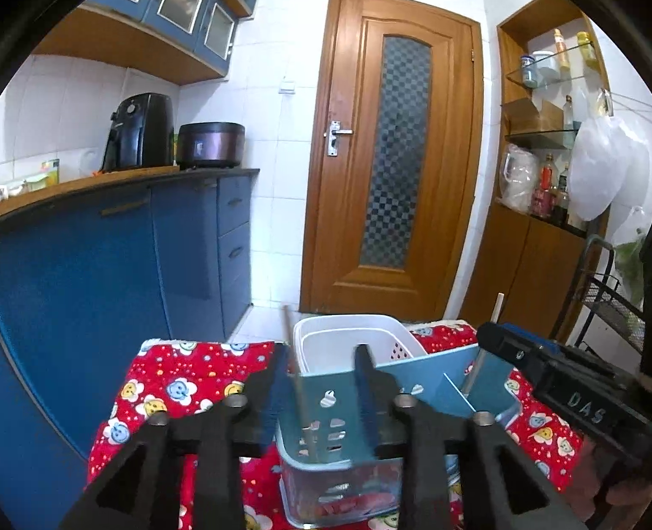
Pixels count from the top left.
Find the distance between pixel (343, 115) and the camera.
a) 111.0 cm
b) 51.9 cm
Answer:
a)
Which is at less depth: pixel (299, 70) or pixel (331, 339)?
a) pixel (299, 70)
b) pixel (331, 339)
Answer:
b)
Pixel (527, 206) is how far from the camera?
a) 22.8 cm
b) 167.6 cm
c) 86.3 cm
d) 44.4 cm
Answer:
c)
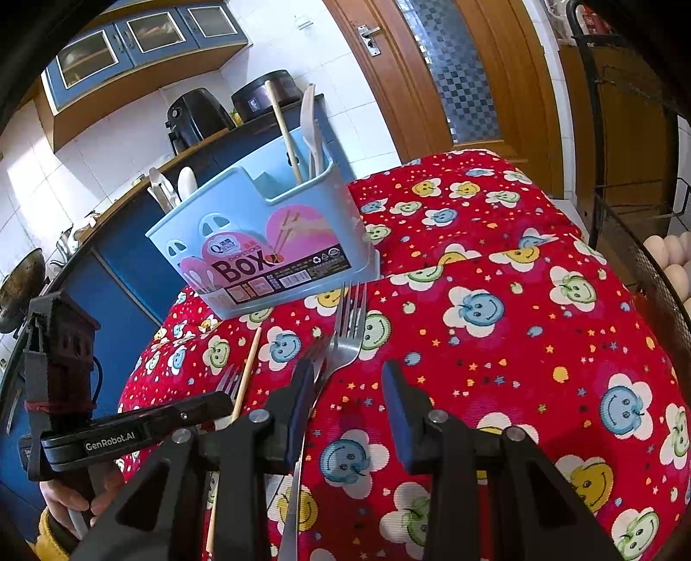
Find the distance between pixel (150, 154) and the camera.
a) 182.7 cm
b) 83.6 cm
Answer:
b)
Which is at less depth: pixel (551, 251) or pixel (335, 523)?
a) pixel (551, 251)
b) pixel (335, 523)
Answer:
b)
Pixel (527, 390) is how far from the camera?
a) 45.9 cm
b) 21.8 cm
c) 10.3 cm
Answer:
c)
